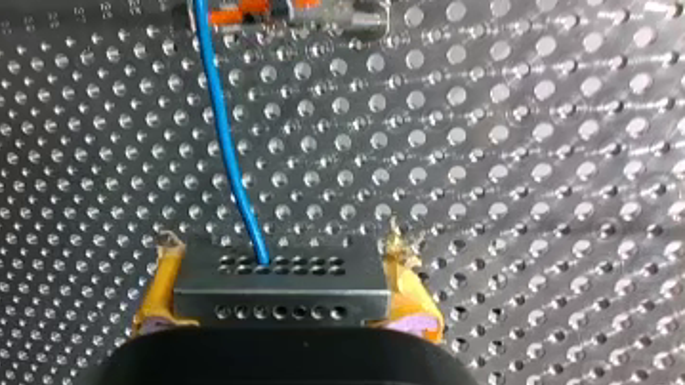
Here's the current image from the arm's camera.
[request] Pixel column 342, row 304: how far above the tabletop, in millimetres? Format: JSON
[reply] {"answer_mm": 211}
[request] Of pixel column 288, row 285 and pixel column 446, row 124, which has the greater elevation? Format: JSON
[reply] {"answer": "pixel column 288, row 285"}
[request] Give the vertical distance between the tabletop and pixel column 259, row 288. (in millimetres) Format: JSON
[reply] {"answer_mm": 214}
